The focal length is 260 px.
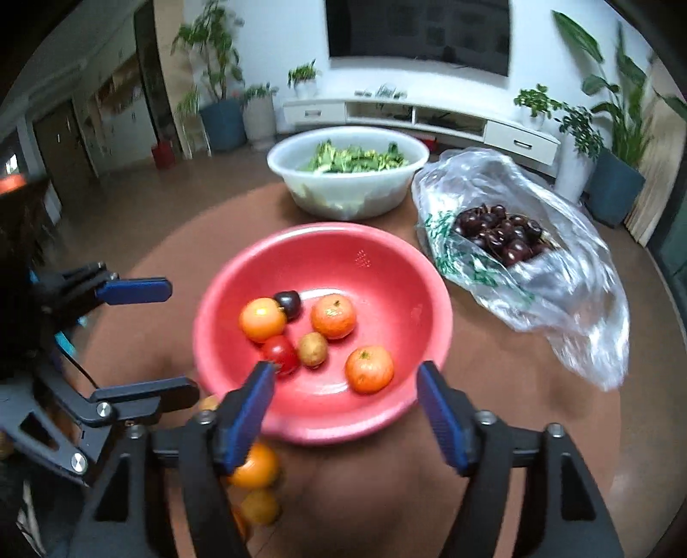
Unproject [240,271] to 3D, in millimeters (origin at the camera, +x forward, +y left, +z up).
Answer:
(223, 93, 23)

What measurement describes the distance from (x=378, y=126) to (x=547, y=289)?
1925mm

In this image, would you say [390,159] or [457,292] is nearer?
[457,292]

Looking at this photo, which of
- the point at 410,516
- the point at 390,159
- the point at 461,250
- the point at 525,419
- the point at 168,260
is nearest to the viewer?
the point at 410,516

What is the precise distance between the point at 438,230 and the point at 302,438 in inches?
8.62

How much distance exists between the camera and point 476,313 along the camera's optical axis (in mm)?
242

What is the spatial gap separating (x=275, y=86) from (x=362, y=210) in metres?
2.16

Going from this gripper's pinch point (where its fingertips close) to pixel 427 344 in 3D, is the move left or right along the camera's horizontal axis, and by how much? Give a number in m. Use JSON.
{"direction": "right", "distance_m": 0.054}

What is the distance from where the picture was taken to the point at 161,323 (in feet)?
0.83

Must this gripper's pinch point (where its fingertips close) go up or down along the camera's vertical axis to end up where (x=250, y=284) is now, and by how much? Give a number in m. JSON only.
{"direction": "up", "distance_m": 0.049}

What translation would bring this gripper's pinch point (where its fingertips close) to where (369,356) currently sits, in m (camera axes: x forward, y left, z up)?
(0.057, -0.017, -0.006)

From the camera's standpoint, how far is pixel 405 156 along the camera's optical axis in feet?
1.22

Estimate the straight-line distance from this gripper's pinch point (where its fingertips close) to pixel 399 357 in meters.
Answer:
0.09

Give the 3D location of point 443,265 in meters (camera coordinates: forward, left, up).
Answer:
(0.242, -0.096, 0.032)

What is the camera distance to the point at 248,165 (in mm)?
1738

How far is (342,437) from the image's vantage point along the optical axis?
12.9 centimetres

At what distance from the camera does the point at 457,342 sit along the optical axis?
0.730 ft

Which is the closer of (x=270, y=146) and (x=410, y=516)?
(x=410, y=516)

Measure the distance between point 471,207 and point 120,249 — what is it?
1931 mm

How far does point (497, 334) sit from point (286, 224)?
0.30m

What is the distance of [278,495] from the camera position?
5.80 inches

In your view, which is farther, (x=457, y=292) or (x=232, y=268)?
(x=457, y=292)

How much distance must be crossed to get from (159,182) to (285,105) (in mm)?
1380

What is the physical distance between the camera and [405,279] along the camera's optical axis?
0.22 meters

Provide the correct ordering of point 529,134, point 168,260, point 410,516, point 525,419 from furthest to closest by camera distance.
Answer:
point 529,134 → point 168,260 → point 525,419 → point 410,516

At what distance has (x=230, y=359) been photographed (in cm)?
18.3

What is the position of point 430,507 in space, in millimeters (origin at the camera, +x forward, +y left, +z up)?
(136, -61, -149)
